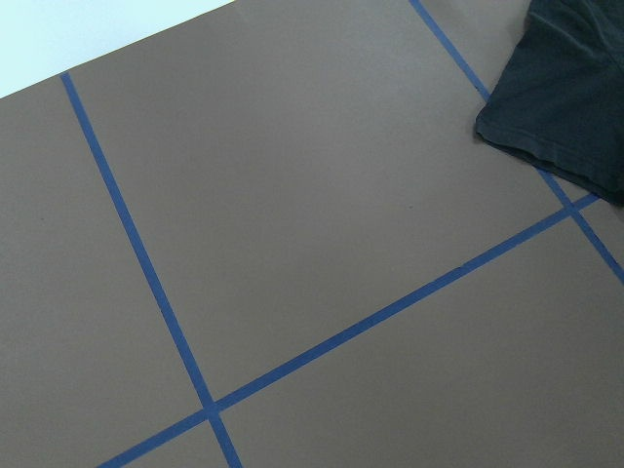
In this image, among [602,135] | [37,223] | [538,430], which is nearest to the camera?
[538,430]

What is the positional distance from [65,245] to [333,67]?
0.34 metres

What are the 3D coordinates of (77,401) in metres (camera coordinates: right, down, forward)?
(-0.210, 0.147, 0.404)

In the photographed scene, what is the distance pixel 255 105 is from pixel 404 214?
0.655 ft

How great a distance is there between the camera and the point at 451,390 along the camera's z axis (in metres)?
0.41

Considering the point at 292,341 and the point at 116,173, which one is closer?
the point at 292,341

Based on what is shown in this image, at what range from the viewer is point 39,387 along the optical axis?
1.334 ft

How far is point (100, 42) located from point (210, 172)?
21.8 centimetres

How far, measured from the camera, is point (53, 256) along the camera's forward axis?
1.453 ft

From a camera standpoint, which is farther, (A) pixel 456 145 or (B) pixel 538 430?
(A) pixel 456 145

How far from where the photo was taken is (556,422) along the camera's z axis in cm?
40.1

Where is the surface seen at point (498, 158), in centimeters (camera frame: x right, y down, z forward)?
(19.6, -8.3, 47.9)

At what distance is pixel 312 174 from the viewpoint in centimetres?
47.2

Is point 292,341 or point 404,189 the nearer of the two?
point 292,341

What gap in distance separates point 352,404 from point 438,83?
0.35m

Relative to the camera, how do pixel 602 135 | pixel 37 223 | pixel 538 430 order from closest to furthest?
pixel 538 430, pixel 37 223, pixel 602 135

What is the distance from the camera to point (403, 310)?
16.92 inches

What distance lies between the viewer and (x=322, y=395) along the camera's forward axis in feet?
1.33

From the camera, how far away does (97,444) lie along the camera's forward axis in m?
0.39

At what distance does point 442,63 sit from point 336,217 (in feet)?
0.73

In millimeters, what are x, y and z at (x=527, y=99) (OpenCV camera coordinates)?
(236, -150, 497)

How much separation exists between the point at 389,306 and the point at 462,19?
35.2 centimetres

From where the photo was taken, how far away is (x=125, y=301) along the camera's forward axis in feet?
1.41
